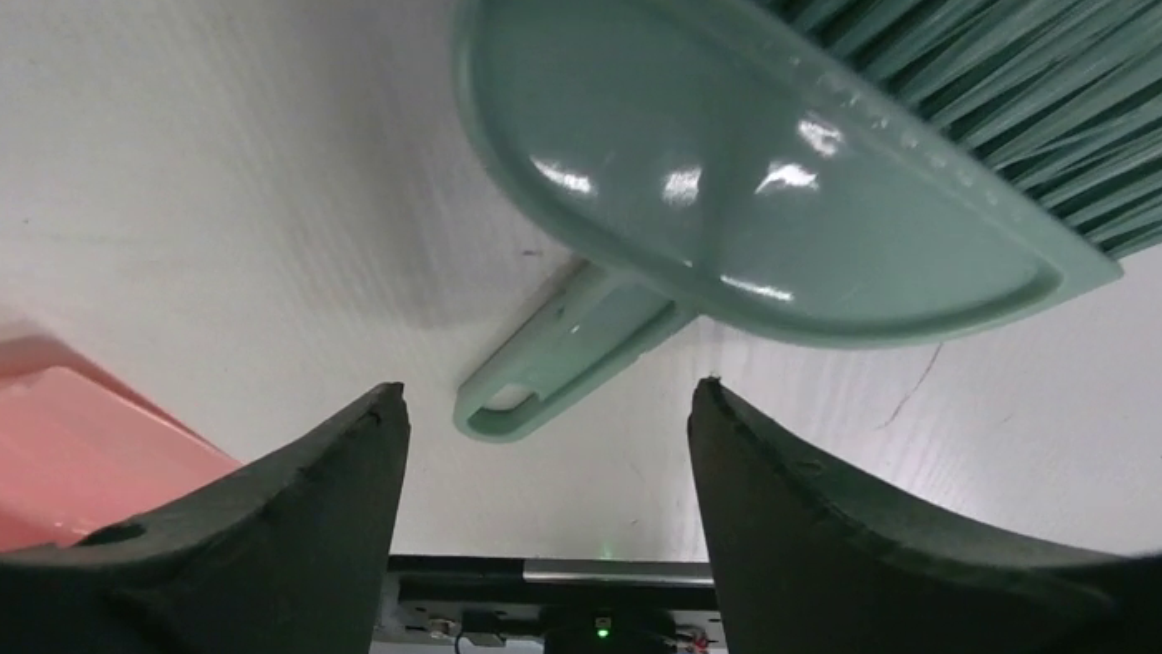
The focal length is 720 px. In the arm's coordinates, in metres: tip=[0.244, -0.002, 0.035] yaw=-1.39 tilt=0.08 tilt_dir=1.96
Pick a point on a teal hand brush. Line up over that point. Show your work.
Teal hand brush: at (854, 113)
Where the gripper would land: (554, 326)
Gap right in the picture ≈ 0.046 m
Gap up in the picture ≈ 0.062 m
Picture right, in the arm's axes = (cos(yaw), sin(yaw)) = (cos(-1.39), sin(-1.39)) = (0.180, -0.984)
Picture up, in the arm's axes = (-sin(yaw), cos(yaw)) = (0.984, 0.180)
Move = gap right × picture right + gap up × picture up = 0.046 × (0.180, -0.984) + 0.062 × (0.984, 0.180) = (0.069, -0.034) m
Target = tip + move = (0.244, -0.002) + (0.069, -0.034) = (0.313, -0.036) m
Distance to move = √(0.069² + (-0.034)²) = 0.077 m
Lined up before moving (within 0.02 m)? 0.077 ≥ 0.02, so no
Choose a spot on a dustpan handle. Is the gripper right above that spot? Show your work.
Dustpan handle: at (608, 317)
Where the gripper would land: (554, 326)
Gap right in the picture ≈ 0.012 m
Gap up in the picture ≈ 0.004 m
Picture right, in the arm's axes = (cos(yaw), sin(yaw)) = (cos(-1.39), sin(-1.39)) = (0.180, -0.984)
Picture up, in the arm's axes = (-sin(yaw), cos(yaw)) = (0.984, 0.180)
Move = gap right × picture right + gap up × picture up = 0.012 × (0.180, -0.984) + 0.004 × (0.984, 0.180) = (0.006, -0.011) m
Target = tip + move = (0.244, -0.002) + (0.006, -0.011) = (0.250, -0.013) m
Distance to move = √(0.006² + (-0.011)²) = 0.013 m
Lined up (within 0.02 m)? 0.013 < 0.02, so yes
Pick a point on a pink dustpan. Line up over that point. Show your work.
Pink dustpan: at (2, 465)
Where the gripper would land: (554, 326)
Gap right in the picture ≈ -0.199 m
Gap up in the picture ≈ -0.107 m
Picture right, in the arm's axes = (cos(yaw), sin(yaw)) = (cos(-1.39), sin(-1.39)) = (0.180, -0.984)
Picture up, in the arm's axes = (-sin(yaw), cos(yaw)) = (0.984, 0.180)
Move = gap right × picture right + gap up × picture up = -0.199 × (0.180, -0.984) + (-0.107) × (0.984, 0.180) = (-0.141, 0.177) m
Target = tip + move = (0.244, -0.002) + (-0.141, 0.177) = (0.103, 0.175) m
Distance to move = √((-0.141)² + 0.177²) = 0.226 m
Lined up before moving (within 0.02 m)? 0.226 ≥ 0.02, so no
